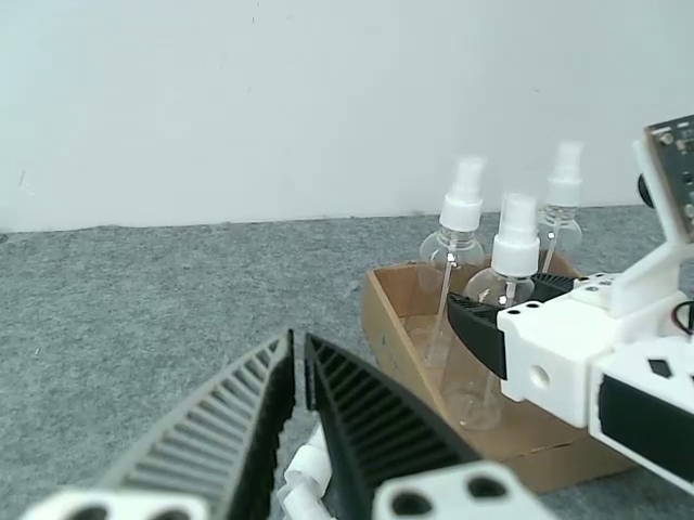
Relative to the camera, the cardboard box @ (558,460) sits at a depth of 254 millimetres.
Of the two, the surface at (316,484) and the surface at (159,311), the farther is the surface at (159,311).
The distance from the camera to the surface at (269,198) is 487 millimetres.
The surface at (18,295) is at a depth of 381 millimetres.
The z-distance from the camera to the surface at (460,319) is 242 millimetres.
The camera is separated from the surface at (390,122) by 468 millimetres.
